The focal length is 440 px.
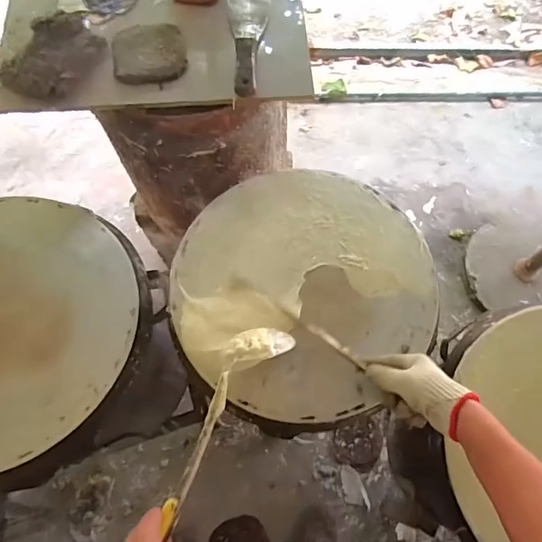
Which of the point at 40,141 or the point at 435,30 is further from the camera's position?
the point at 435,30

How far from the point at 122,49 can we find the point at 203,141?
0.594 ft

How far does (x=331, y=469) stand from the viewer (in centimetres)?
130.1

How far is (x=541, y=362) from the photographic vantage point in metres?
0.592

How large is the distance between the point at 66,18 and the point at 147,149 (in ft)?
0.758

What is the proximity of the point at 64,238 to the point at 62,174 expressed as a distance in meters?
1.251

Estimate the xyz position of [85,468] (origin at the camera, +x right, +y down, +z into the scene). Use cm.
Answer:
(-50.4, 54.6, 129.5)

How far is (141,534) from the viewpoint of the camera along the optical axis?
442 millimetres

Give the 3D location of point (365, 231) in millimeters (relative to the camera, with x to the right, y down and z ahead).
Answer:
(153, -63, 683)

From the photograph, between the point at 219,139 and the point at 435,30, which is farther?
the point at 435,30

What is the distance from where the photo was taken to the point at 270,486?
1.264m

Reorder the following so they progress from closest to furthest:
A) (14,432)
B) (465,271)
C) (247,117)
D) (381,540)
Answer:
(14,432)
(247,117)
(381,540)
(465,271)

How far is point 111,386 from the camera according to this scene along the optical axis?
0.622 metres

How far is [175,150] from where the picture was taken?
2.532ft

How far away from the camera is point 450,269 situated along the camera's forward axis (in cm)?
156.4

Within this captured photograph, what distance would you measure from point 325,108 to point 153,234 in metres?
1.012

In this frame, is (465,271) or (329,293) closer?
(329,293)

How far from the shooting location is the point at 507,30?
2.116 meters

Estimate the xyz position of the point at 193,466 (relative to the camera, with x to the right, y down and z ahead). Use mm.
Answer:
(-80, 210, 493)

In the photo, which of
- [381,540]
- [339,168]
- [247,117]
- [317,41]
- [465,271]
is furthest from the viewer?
[317,41]

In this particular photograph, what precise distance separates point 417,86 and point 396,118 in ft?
0.797

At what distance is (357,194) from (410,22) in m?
1.920

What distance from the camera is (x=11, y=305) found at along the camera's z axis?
655 mm
